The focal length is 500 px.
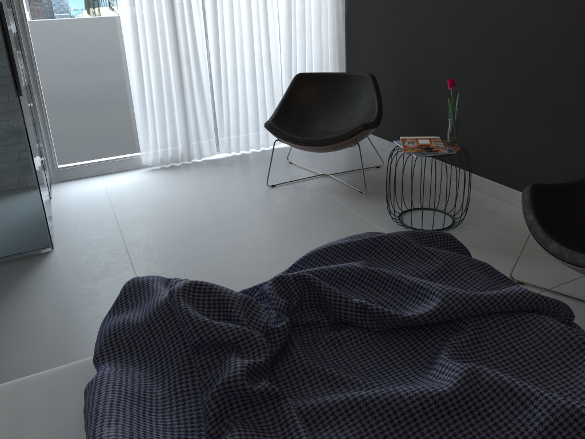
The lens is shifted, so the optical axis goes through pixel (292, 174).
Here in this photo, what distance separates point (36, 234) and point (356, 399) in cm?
231

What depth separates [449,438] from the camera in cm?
84

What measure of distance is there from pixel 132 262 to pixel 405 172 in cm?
201

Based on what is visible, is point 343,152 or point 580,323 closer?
point 580,323

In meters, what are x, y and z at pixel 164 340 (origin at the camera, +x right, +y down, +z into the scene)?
(-0.26, 0.34, 1.03)

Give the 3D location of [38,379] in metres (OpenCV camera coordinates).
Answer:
(-0.58, 0.47, 1.15)

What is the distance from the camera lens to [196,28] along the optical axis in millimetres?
3842

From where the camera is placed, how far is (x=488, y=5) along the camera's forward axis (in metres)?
2.91

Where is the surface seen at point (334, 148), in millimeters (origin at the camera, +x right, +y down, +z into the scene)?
(270, -164, 3241)

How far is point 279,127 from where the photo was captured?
347 cm

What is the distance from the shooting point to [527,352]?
3.23 ft

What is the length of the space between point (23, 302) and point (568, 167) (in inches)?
108

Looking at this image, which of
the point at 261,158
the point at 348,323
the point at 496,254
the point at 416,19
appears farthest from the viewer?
the point at 261,158

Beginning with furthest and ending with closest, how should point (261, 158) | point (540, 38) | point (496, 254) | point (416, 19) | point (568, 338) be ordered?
point (261, 158) > point (416, 19) > point (540, 38) > point (496, 254) > point (568, 338)

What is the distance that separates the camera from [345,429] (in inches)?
34.1

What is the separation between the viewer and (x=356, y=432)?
0.86 m

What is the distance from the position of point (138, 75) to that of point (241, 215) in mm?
1451

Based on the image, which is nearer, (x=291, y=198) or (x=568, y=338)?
(x=568, y=338)

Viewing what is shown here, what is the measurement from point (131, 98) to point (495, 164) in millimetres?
2662

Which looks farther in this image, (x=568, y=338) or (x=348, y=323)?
(x=348, y=323)

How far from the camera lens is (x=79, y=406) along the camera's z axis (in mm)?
1068

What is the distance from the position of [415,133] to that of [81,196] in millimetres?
2416

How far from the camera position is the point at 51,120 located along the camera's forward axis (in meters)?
3.70
